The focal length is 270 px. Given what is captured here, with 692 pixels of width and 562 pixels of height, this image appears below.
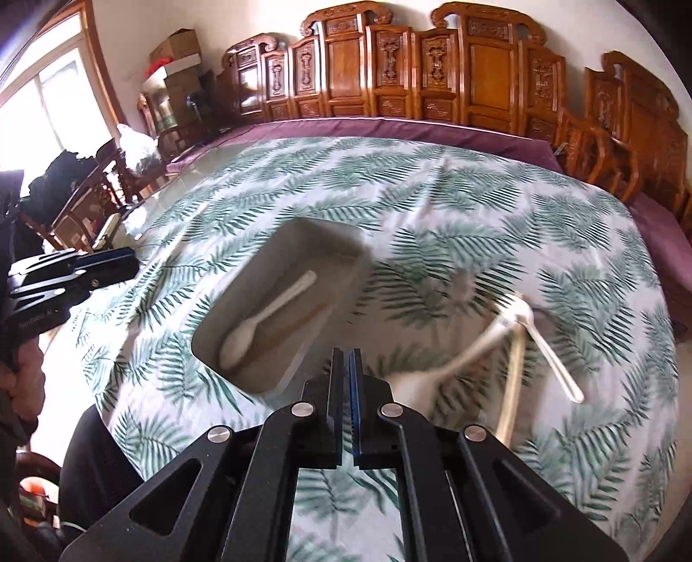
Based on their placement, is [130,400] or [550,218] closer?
[130,400]

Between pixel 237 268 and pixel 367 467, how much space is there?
0.35 meters

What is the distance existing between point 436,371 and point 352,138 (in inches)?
24.47

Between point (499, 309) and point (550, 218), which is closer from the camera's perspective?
point (499, 309)

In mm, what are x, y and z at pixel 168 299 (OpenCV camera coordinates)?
(-276, 12, 353)

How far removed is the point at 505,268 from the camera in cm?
29.1

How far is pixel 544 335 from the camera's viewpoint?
229 mm

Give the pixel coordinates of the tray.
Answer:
(332, 315)

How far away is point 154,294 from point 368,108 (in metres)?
1.25

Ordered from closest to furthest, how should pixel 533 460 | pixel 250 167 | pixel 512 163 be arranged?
pixel 533 460 → pixel 512 163 → pixel 250 167

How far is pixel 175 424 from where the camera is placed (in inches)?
9.00

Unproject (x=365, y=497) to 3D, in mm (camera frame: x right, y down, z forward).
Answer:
(17, 170, 172)

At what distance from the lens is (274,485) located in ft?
0.17

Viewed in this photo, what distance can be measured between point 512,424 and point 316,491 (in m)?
0.18

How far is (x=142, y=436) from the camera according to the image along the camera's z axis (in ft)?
0.71

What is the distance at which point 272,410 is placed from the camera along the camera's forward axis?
232 millimetres

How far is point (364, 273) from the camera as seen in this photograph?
288 mm

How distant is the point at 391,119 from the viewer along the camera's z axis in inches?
39.94
